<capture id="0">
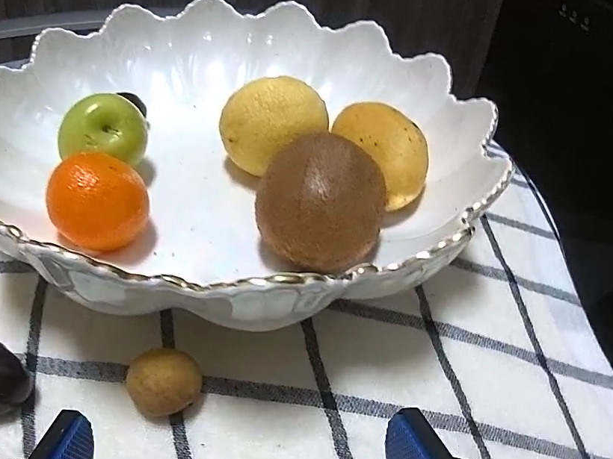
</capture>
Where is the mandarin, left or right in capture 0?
left
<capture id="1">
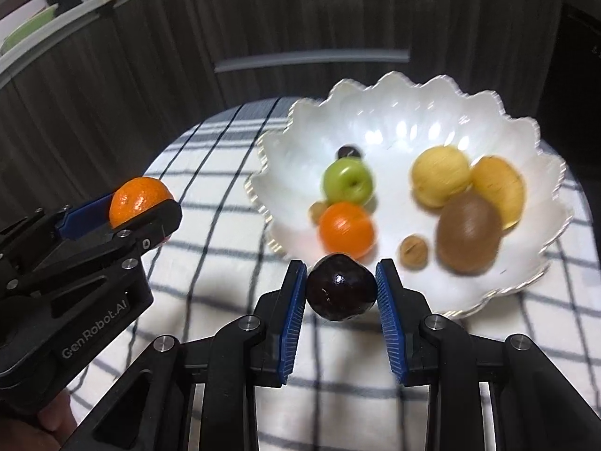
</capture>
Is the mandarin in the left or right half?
left
